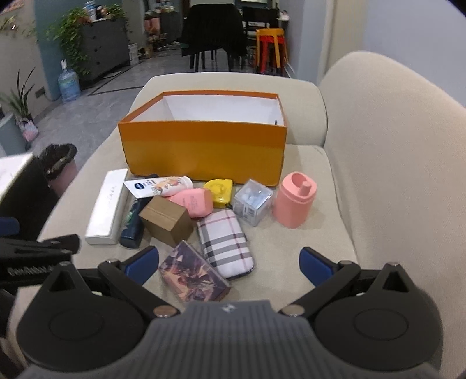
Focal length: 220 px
Question: Centered and lined up on top of the orange box at [196, 134], would the small brown cardboard box at [167, 220] extend past both ends of it?
(A) no (B) yes
Answer: (A) no

Question: Does the small brown cardboard box at [167, 220] need a bigger clear spot on the shelf than the orange box at [196, 134] before the robot sets it down?
(A) yes (B) no
Answer: (B) no

